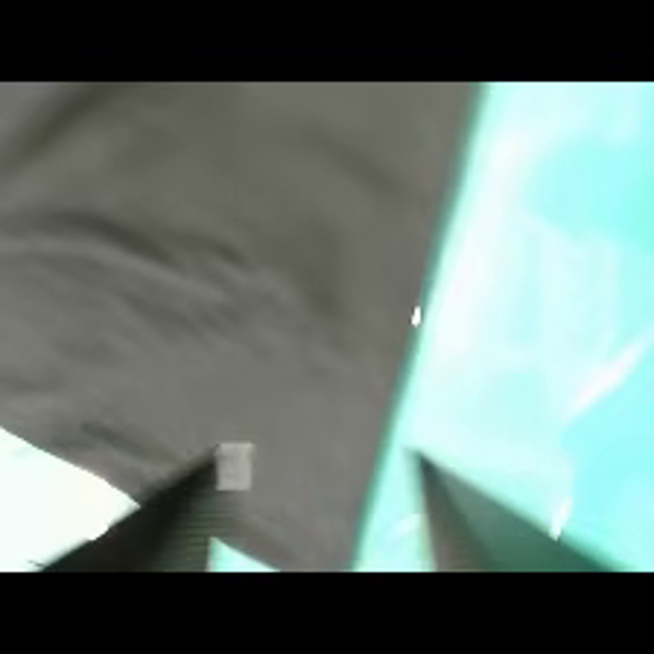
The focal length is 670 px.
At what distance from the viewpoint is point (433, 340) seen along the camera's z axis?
30.1cm

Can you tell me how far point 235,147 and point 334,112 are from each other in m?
0.048

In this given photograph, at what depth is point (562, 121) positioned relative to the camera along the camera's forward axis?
237 mm

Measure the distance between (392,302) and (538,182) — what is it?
7.9cm

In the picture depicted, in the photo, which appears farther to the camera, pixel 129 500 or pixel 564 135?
pixel 129 500

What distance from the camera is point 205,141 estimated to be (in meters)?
0.295

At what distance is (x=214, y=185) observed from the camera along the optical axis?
305mm

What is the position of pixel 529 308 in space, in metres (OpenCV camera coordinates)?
(0.101, -0.023, 0.275)

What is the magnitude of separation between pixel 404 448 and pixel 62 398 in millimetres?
219

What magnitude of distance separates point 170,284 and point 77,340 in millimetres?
84

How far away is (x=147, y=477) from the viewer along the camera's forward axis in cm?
43.0

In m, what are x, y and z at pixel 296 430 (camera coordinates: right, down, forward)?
(0.007, 0.036, 0.360)

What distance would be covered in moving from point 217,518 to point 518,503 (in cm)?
22.4

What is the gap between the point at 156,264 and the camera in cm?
34.1

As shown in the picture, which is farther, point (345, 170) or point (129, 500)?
point (129, 500)

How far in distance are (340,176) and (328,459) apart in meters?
0.154

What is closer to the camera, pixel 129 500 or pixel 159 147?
pixel 159 147

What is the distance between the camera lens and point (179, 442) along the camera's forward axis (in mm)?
401

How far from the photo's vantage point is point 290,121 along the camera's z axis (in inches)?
10.87

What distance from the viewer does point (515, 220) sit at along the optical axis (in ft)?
0.853

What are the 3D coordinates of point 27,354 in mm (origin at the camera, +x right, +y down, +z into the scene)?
(-159, -5, 414)
